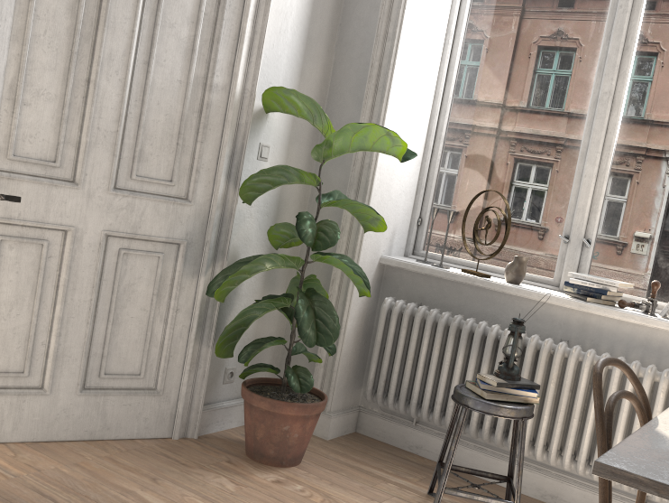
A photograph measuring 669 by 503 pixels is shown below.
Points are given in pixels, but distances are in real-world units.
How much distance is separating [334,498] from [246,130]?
5.30 feet

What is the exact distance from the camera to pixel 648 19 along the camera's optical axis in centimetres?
373

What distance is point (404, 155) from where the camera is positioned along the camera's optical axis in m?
3.37

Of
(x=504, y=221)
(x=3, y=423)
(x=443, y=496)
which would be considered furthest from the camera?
(x=504, y=221)

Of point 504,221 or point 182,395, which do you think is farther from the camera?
point 504,221

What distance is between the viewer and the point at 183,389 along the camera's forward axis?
3.59 meters

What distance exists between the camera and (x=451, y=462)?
3171 mm

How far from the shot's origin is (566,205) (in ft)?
12.8

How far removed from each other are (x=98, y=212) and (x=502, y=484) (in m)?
2.22

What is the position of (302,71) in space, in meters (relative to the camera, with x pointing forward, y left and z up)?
(3.87, 0.16, 0.87)

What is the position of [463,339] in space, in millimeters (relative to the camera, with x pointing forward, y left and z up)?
(3728, -603, -412)

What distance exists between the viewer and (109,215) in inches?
129

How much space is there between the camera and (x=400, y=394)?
390 cm

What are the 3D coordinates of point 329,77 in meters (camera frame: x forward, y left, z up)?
(4.07, 0.03, 0.88)

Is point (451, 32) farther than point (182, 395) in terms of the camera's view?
Yes

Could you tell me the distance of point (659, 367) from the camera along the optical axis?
3.44 m

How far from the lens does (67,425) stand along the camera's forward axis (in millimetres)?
3331

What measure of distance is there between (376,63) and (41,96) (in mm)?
1591

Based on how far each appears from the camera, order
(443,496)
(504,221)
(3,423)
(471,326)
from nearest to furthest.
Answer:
(3,423) → (443,496) → (471,326) → (504,221)

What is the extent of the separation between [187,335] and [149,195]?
65 centimetres

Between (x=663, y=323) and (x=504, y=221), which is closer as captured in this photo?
(x=663, y=323)

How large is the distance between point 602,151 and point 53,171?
8.12 feet

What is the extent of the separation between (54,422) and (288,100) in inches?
66.6
